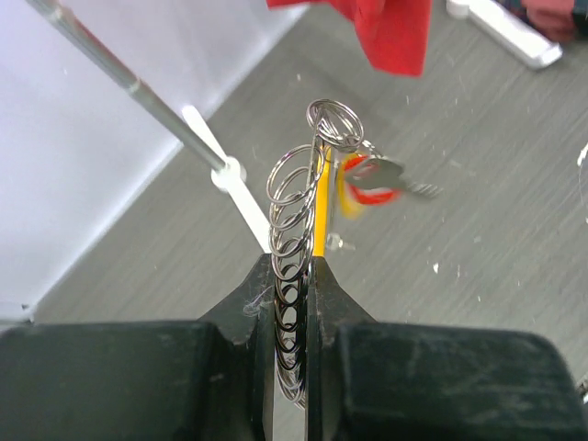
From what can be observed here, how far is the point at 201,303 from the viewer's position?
59.1cm

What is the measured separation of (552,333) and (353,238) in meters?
0.27

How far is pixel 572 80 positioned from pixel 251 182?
49.4cm

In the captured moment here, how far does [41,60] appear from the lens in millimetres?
505

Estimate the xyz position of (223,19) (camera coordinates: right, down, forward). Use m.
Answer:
(-0.126, -0.364, 0.641)

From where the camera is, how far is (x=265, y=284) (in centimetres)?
10.8

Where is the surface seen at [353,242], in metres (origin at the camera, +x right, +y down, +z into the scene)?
(0.087, 0.029, 0.530)

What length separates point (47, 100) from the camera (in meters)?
0.54

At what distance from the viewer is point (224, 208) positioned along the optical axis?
63.4cm

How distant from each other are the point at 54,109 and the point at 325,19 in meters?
0.50

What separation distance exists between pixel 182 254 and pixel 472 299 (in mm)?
464

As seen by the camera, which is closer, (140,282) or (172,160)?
(140,282)

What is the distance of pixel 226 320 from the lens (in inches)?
3.19

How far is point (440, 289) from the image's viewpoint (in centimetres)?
46.7

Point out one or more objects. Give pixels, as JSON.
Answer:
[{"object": "red key", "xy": [375, 197]}, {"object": "keyring", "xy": [296, 207]}]

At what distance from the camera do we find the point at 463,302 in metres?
0.45

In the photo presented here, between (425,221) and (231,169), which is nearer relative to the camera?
(425,221)

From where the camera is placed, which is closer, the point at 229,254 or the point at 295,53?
the point at 229,254
